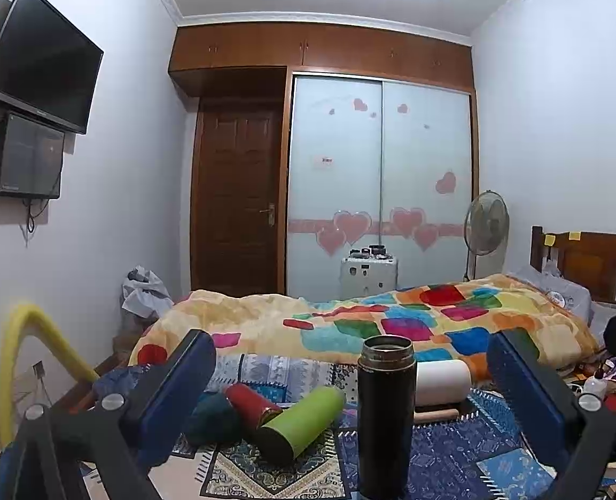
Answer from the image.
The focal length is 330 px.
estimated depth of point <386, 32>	88.0 inches.
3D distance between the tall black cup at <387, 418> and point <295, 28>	108.2 inches.
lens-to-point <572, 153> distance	49.9 inches.
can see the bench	No.
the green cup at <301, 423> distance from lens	16.5 inches.
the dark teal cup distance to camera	16.8 inches.
